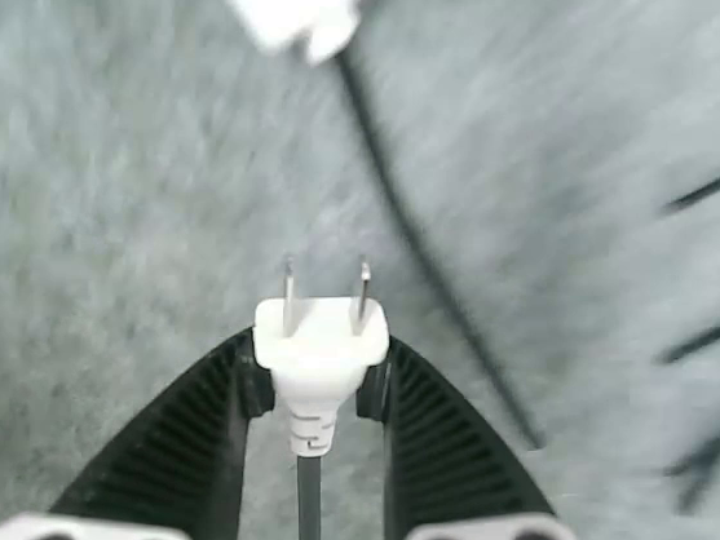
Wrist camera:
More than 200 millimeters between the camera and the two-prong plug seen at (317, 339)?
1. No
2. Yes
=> 1
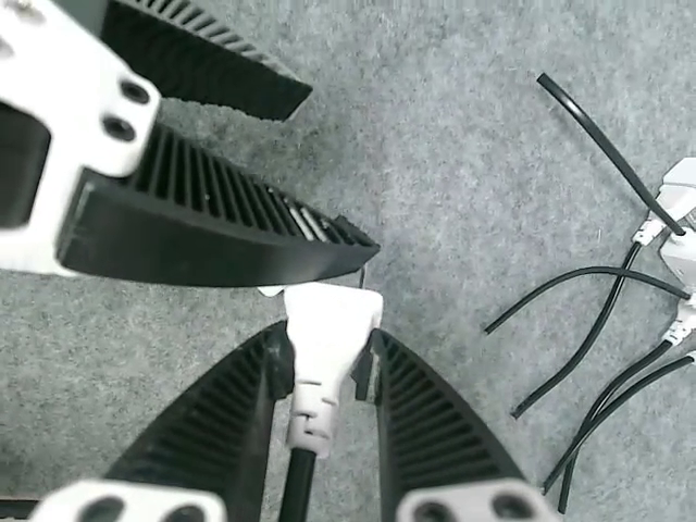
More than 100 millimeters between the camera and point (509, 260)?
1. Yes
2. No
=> 1
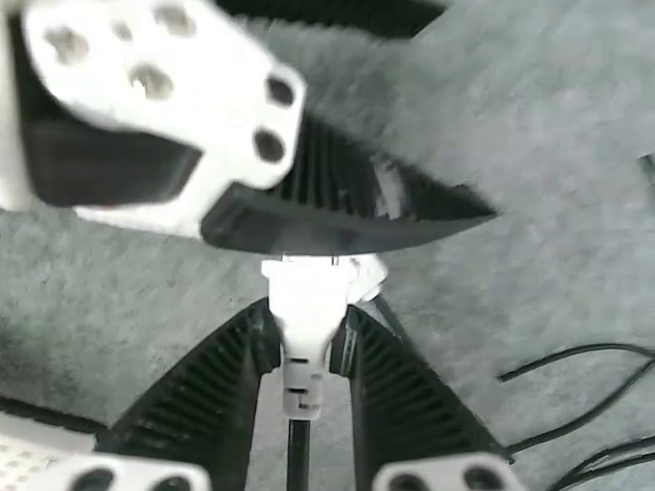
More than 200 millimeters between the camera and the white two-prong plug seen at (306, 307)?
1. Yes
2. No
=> 2
